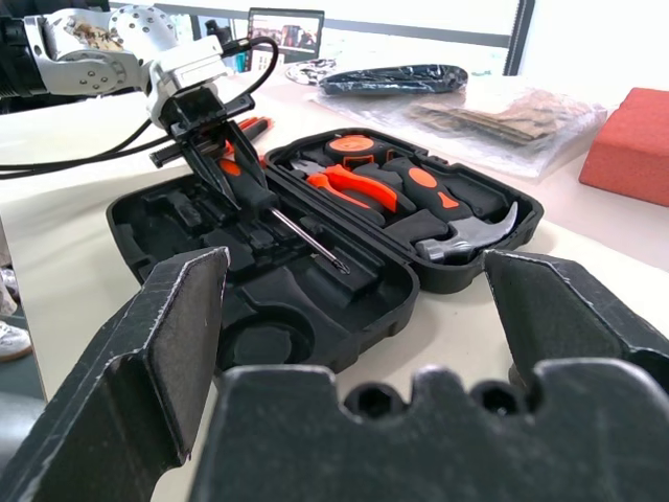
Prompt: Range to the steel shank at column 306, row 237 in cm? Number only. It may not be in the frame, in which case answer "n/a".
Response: 30.3

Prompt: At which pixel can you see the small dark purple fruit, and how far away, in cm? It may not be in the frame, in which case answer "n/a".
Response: n/a

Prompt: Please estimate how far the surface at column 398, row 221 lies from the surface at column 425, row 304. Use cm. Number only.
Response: 7.0

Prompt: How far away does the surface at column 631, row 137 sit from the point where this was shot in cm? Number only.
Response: 39.3

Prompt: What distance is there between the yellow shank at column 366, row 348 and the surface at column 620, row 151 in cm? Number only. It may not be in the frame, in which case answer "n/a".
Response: n/a

